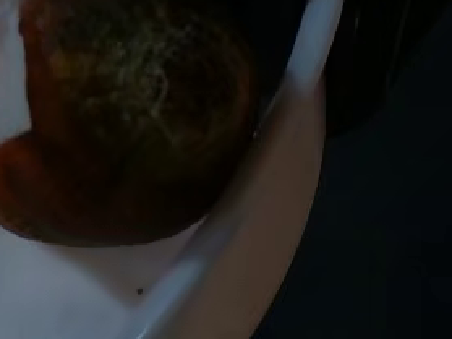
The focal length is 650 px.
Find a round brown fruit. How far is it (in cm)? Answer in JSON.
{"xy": [143, 101], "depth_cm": 6.8}
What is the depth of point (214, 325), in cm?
7.5
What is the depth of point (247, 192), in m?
0.07
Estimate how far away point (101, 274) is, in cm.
12.8
